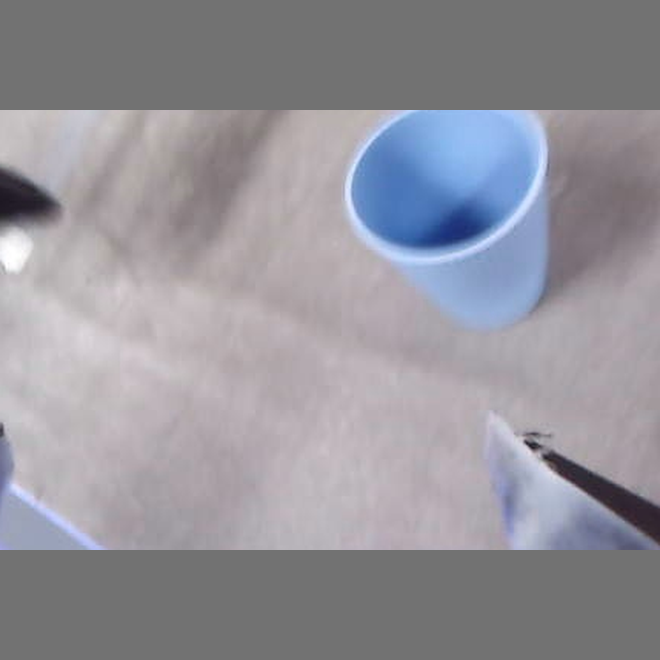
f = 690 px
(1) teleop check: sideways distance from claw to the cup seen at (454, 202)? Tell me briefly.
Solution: Just about 102 millimetres to the right.
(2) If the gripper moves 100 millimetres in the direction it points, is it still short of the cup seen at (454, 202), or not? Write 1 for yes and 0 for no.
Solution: 1
